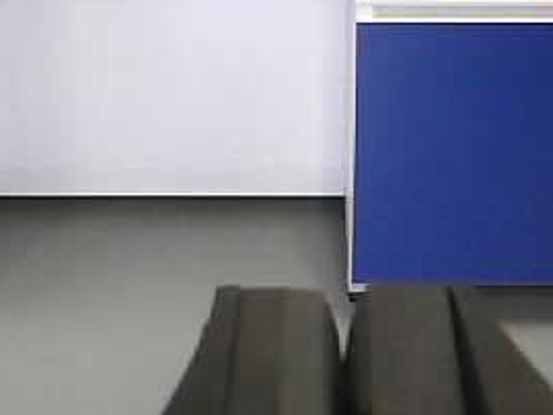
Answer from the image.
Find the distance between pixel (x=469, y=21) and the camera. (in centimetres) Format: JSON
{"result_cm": 131.5}
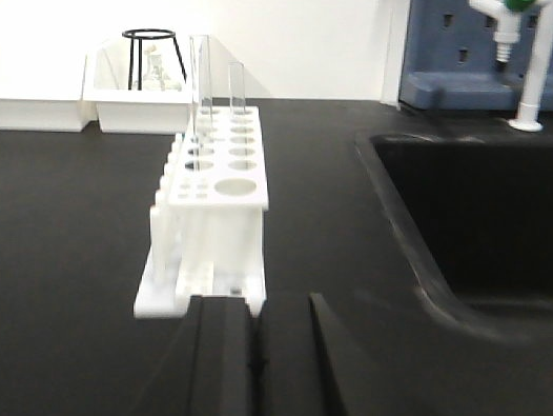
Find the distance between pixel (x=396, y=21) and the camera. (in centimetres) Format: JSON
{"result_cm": 88.2}
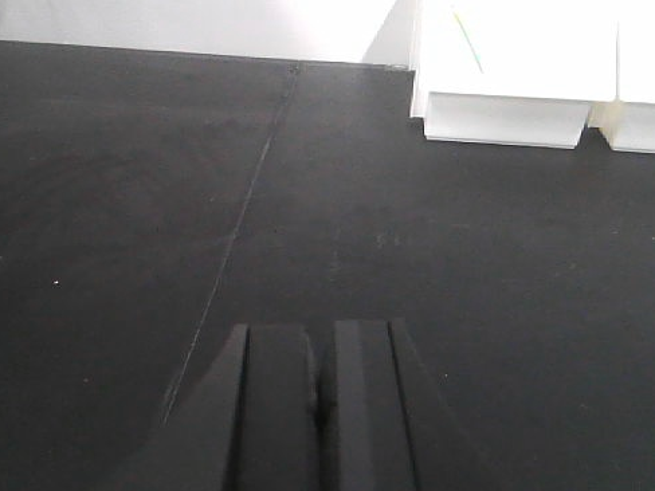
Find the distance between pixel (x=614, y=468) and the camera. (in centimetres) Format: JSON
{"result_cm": 30.3}
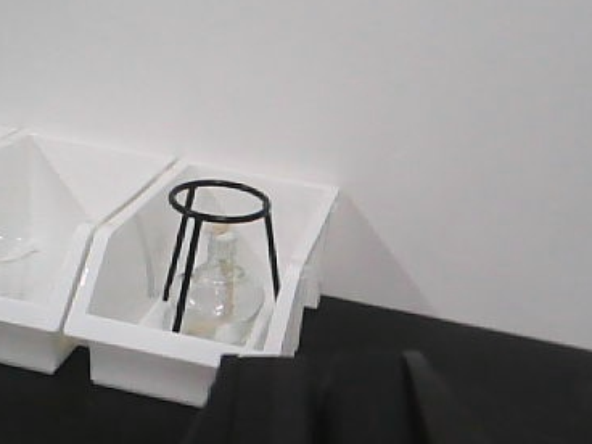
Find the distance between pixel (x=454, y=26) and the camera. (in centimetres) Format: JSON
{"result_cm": 66.8}
